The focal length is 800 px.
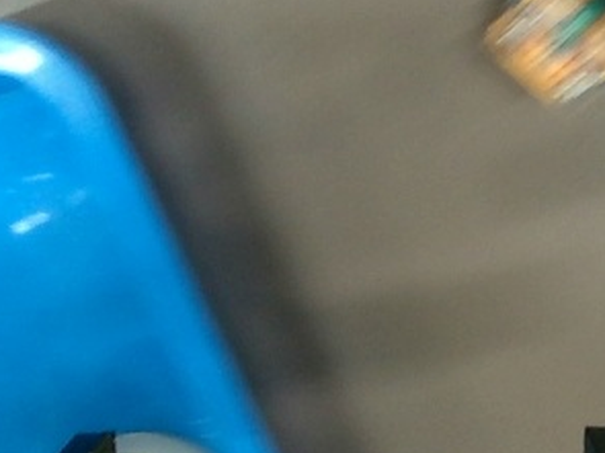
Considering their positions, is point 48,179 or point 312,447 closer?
point 48,179

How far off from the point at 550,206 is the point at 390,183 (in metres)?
0.051

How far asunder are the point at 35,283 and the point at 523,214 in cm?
16.9

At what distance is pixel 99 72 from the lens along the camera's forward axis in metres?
0.259

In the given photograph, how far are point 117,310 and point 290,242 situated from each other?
0.219 ft

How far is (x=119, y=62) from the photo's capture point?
0.256 meters

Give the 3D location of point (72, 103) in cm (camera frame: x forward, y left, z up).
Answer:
(23.1, 6.4, 3.5)

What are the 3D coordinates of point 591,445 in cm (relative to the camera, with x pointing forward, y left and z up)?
(13.8, -5.1, -3.9)

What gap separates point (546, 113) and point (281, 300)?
0.358ft

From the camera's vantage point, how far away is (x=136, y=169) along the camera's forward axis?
0.268m

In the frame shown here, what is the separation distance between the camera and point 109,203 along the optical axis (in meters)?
0.241

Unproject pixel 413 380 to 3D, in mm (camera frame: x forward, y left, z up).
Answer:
(280, -39, -53)

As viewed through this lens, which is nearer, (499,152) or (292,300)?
(499,152)

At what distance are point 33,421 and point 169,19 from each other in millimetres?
163

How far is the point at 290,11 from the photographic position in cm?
23.8

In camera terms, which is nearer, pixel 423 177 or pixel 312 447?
pixel 423 177

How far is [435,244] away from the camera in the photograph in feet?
0.848

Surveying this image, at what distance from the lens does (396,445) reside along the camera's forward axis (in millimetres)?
292

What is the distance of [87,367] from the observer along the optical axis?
11.84 inches

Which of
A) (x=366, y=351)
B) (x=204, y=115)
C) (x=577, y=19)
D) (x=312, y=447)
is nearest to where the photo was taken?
(x=577, y=19)

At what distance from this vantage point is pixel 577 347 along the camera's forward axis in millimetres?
263

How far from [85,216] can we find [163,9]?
0.248ft

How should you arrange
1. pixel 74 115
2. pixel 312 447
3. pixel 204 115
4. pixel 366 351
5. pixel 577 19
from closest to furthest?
pixel 577 19, pixel 74 115, pixel 204 115, pixel 366 351, pixel 312 447
